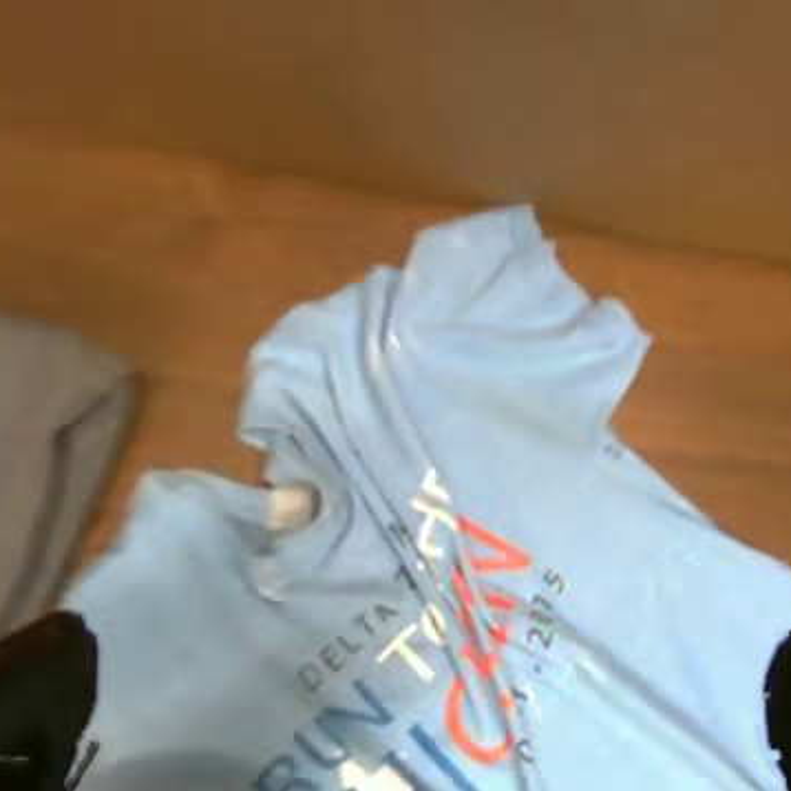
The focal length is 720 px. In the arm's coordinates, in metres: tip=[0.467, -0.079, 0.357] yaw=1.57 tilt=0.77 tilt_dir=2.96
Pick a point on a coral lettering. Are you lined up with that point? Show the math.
Coral lettering: at (469, 595)
Where the gripper would land if lowered straight down: (332, 629)
Error right in the image ~ 0.085 m
Error up in the image ~ 0.021 m
Image right, in the arm's axes = (cos(yaw), sin(yaw)) = (cos(1.57), sin(1.57)) = (0.001, 1.000)
Image up, in the arm's axes = (-sin(yaw), cos(yaw)) = (-1.000, 0.001)
Move = error right * image right + error up * image up = 0.085 * (0.001, 1.000) + 0.021 * (-1.000, 0.001) = (-0.021, 0.085) m
Target = tip + move = (0.467, -0.079) + (-0.021, 0.085) = (0.446, 0.006) m
Length of the move = sqrt((-0.021)**2 + 0.085**2) = 0.088 m
Lined up (within 0.02 m)? 0.088 >= 0.02, so no
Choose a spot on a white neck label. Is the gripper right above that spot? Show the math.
White neck label: at (290, 509)
Where the gripper would land if lowered straight down: (332, 629)
Error right in the image ~ -0.030 m
Error up in the image ~ 0.072 m
Image right, in the arm's axes = (cos(yaw), sin(yaw)) = (cos(1.57), sin(1.57)) = (0.001, 1.000)
Image up, in the arm's axes = (-sin(yaw), cos(yaw)) = (-1.000, 0.001)
Move = error right * image right + error up * image up = -0.030 * (0.001, 1.000) + 0.072 * (-1.000, 0.001) = (-0.072, -0.030) m
Target = tip + move = (0.467, -0.079) + (-0.072, -0.030) = (0.395, -0.109) m
Length of the move = sqrt((-0.072)**2 + (-0.030)**2) = 0.078 m
Lined up (within 0.02 m)? 0.078 >= 0.02, so no
